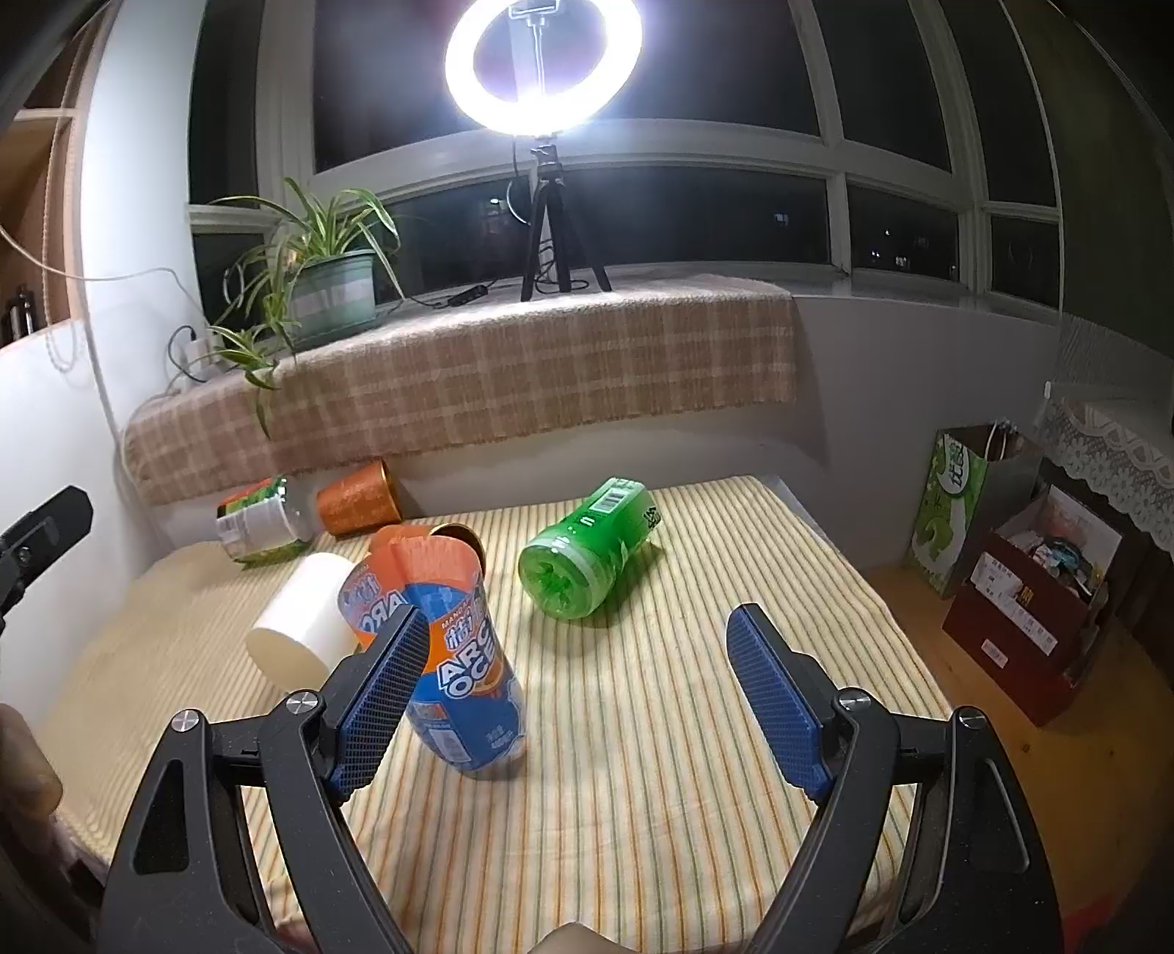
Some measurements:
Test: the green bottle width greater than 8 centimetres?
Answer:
No.
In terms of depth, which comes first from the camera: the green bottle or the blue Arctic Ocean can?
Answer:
The blue Arctic Ocean can.
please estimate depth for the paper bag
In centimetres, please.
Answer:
49.6 centimetres.
